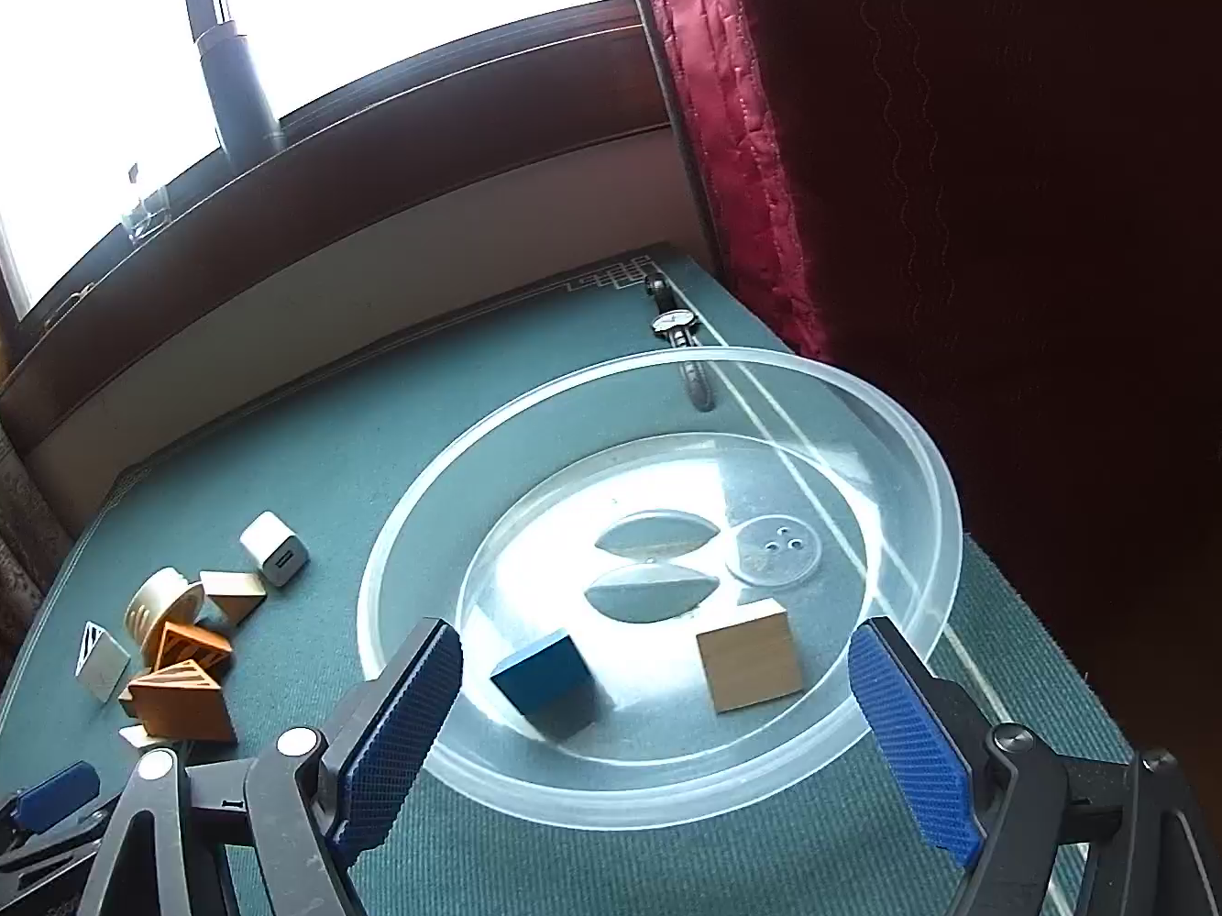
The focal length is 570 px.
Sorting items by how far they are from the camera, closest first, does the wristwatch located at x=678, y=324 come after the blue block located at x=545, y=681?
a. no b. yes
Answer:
b. yes
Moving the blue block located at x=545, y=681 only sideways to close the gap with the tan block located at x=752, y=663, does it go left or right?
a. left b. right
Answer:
b. right
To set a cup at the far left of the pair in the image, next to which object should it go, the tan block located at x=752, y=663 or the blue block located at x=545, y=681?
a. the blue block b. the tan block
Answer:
a. the blue block
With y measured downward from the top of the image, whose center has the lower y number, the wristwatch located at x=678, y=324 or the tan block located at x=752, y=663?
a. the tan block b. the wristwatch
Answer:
b. the wristwatch
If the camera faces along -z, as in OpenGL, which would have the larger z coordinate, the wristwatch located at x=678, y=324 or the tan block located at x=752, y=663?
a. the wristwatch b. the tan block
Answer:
b. the tan block
